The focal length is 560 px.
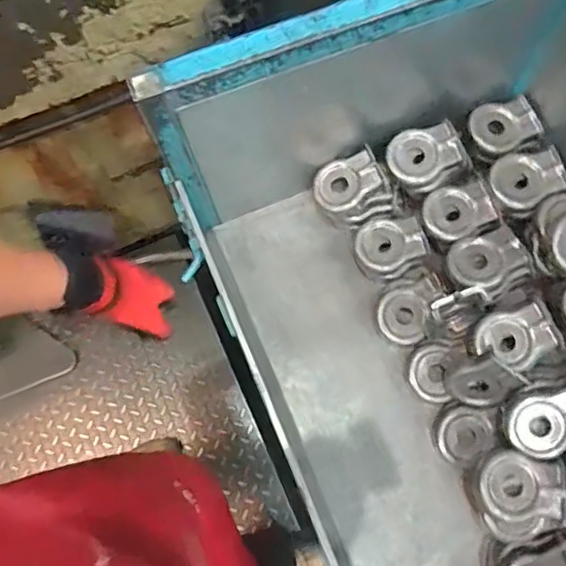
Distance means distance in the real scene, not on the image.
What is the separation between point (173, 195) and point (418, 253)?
41.2 centimetres

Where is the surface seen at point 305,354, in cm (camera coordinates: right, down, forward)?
(4.1, 12.3, 94.8)

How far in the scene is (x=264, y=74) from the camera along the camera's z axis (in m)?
0.69

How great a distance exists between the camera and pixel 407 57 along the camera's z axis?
76.2 cm

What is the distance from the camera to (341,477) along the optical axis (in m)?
0.89

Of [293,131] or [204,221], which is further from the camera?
[204,221]

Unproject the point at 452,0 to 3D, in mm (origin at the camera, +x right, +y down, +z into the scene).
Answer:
(212, -348, 690)

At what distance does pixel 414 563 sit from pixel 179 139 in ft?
2.35

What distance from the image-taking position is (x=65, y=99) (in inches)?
32.29

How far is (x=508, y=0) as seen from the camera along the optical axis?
2.341 ft

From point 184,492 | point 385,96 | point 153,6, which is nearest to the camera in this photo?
point 184,492

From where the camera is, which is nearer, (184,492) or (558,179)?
(184,492)

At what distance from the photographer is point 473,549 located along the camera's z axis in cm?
81.7

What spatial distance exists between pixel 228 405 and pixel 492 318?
2.087 ft

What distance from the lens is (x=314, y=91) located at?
0.78m

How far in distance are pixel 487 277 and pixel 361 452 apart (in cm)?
34.7

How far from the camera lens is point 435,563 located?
0.84 m

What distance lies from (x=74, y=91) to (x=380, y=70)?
0.43 m

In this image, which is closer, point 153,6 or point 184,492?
point 184,492

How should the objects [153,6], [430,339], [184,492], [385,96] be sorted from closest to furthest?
[184,492] < [153,6] < [385,96] < [430,339]

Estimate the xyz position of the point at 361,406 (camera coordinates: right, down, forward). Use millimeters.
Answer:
(134, 207, 916)

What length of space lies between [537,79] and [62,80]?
0.77 meters

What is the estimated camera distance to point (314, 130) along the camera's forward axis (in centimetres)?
86.8
